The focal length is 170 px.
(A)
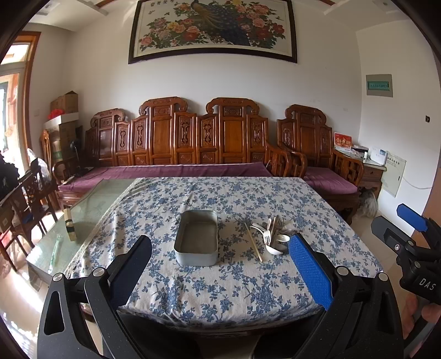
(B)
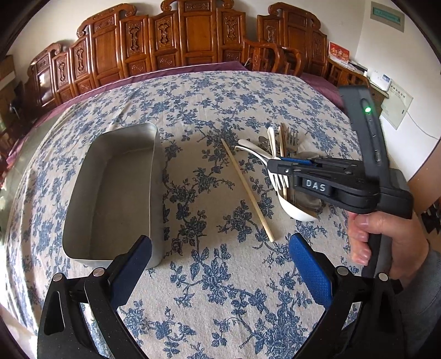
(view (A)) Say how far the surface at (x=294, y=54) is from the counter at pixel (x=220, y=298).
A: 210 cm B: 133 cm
A
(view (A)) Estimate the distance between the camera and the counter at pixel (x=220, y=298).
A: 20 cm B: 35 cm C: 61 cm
B
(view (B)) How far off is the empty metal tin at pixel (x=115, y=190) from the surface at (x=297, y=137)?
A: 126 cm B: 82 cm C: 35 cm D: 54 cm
C
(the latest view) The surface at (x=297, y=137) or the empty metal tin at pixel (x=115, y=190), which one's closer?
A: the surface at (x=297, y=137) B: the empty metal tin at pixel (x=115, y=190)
B
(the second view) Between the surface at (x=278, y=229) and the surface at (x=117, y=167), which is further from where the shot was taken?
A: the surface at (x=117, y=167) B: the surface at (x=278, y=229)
A
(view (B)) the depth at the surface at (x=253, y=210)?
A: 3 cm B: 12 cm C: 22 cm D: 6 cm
C
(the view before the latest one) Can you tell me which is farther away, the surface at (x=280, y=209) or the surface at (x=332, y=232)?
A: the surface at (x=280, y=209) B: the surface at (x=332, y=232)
A
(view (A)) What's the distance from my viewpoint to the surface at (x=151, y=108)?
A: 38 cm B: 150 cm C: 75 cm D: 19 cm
B
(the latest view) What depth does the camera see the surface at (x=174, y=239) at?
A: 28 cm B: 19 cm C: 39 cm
B
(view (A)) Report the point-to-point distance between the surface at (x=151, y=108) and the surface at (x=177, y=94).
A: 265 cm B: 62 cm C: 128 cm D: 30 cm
D
